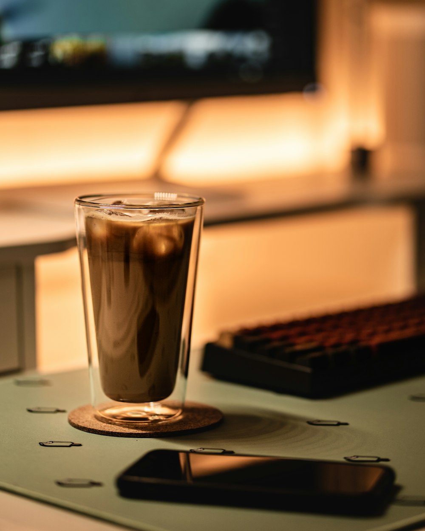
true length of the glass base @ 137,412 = 6 centimeters
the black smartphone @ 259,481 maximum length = 15 centimeters
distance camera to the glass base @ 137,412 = 88 centimeters
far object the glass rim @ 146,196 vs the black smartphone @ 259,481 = the glass rim
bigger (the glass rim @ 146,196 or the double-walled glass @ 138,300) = the double-walled glass
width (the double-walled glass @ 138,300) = 7 centimeters
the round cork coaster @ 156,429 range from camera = 86 centimeters
